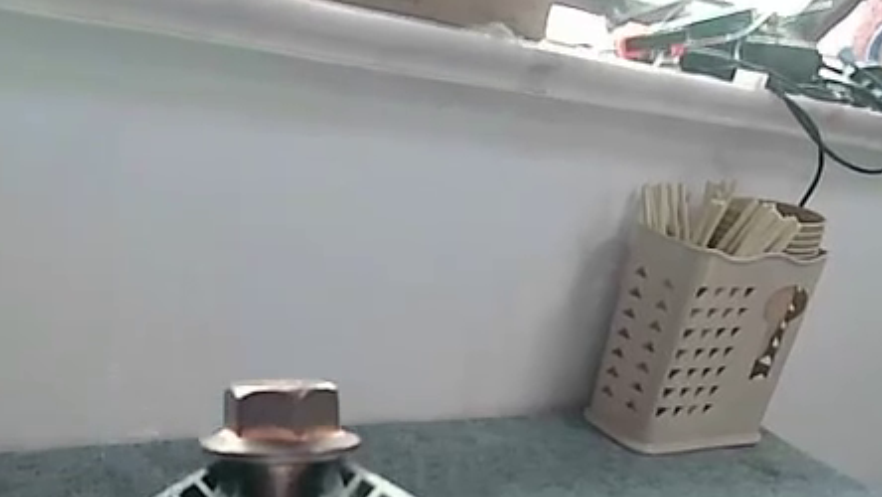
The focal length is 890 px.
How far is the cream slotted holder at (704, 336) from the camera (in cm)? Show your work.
Actual size ≈ 15.5 cm
Opposite edges: (674, 450), (728, 255)
Size in pixels = √((728 − 674)² + (450 − 255)²) = 202 px
Depth = focal length × actual size / size in pixels = 890 × 15.5 / 202 = 68.3 cm
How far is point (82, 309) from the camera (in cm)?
49.2
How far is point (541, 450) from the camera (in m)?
0.645
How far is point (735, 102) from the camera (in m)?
0.625
